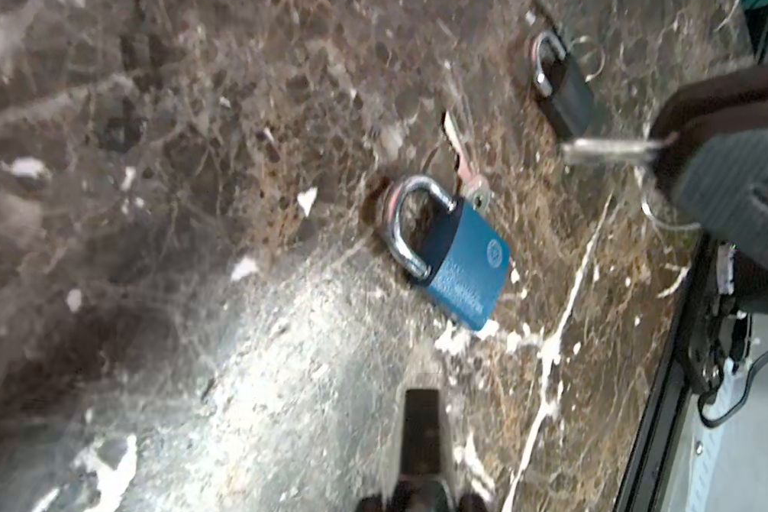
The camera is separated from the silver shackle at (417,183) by 0.180 m.
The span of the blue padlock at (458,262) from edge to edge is 0.036 m.
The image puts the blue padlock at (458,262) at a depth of 0.188 m.
